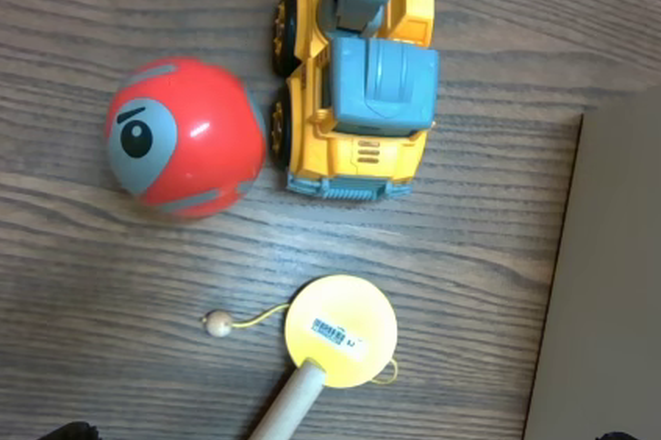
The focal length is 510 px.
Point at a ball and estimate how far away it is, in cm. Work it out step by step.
Position in the image: (185, 130)
Edges: (151, 204), (220, 67)
Apparent span = √((220 - 151)² + (204 - 67)²) = 153 px
True span ≈ 5.4 cm
Depth = focal length × true span / apparent span = 510 × 5.4 / 153 = 18.0 cm
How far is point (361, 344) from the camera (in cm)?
22.7
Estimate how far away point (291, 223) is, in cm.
23.6
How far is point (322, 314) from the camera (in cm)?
22.7
